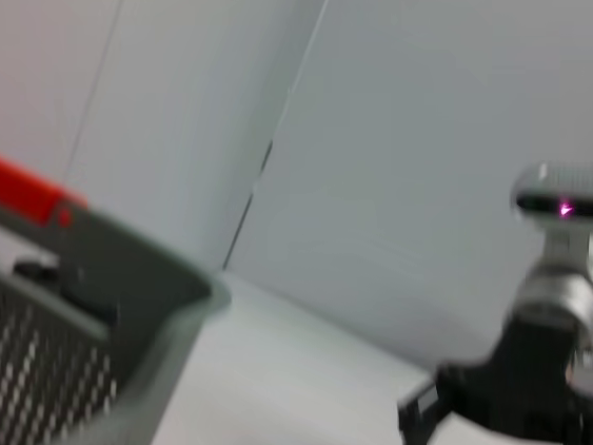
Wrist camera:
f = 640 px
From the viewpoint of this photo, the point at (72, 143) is 53.3cm away.
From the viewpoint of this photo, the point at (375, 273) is 89.2cm away.
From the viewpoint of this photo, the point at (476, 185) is 84.2cm away.
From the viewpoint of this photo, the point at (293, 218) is 91.3cm away.
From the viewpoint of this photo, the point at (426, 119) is 84.7cm away.
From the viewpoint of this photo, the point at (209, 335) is 72.6cm away.
